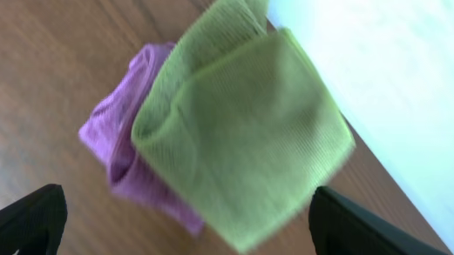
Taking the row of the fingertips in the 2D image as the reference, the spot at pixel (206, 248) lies below it.
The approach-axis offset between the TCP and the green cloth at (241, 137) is 101 mm.
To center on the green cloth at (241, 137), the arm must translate right.
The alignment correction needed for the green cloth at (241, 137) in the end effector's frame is 41 mm right and 42 mm down.
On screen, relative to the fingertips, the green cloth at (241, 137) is higher.
